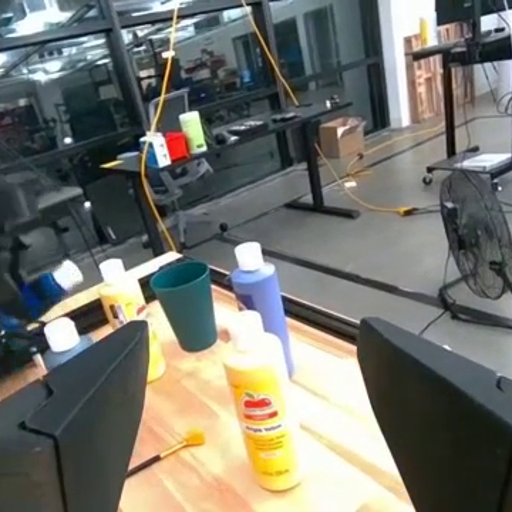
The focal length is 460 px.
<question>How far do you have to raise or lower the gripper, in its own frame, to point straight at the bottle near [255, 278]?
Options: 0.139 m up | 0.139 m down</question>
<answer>0.139 m down</answer>
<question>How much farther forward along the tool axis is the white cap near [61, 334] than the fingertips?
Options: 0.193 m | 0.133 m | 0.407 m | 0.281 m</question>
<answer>0.281 m</answer>
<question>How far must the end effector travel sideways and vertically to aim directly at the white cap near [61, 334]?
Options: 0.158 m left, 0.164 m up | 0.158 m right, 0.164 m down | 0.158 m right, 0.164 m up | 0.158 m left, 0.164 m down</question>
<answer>0.158 m left, 0.164 m down</answer>
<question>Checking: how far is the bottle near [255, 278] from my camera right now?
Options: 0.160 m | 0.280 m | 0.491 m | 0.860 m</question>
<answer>0.491 m</answer>
